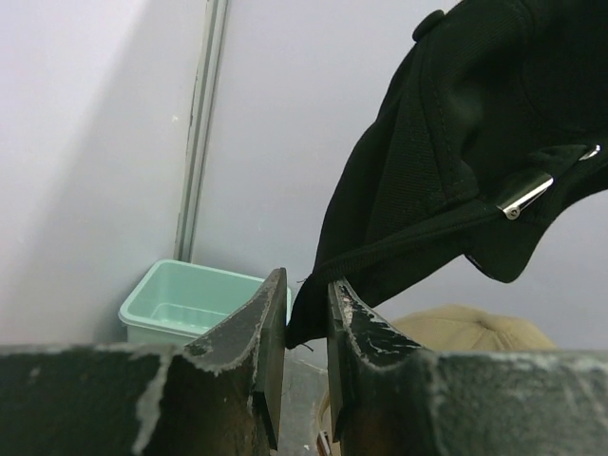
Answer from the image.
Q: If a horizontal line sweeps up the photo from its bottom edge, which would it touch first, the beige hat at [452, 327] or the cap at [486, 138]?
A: The beige hat
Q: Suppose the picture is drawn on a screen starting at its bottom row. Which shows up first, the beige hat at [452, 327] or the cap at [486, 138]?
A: The beige hat
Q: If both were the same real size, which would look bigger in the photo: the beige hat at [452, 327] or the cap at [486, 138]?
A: The cap
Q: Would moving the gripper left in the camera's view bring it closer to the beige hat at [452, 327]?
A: No
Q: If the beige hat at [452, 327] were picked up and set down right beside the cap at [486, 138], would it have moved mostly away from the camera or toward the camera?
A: Toward the camera
